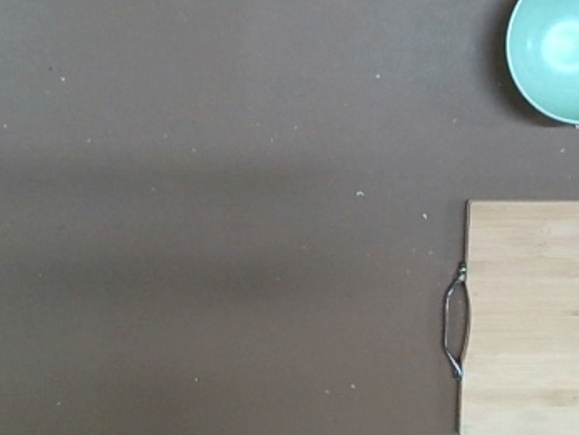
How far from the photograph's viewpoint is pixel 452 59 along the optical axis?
0.57m

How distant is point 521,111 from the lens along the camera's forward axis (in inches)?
22.50

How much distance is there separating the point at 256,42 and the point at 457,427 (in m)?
0.42

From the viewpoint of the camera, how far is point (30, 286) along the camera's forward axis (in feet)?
2.14

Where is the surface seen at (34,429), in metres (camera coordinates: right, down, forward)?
(-0.259, 0.216, 0.683)

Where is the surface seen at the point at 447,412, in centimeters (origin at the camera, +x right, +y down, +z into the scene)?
(15.8, 19.4, 63.3)

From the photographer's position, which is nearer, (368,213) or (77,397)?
(368,213)

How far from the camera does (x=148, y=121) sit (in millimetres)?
609

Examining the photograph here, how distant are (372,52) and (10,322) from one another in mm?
437

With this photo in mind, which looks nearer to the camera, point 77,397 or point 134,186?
point 134,186

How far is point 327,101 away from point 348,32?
6.4 cm

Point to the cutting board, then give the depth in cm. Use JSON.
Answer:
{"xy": [576, 322], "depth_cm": 59.0}

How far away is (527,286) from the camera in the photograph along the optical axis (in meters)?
0.59

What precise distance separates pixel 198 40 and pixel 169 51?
2.8cm

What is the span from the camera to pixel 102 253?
2.094 feet

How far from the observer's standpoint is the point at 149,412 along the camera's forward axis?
667 millimetres

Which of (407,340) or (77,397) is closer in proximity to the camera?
(407,340)

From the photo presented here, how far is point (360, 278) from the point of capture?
24.28 inches
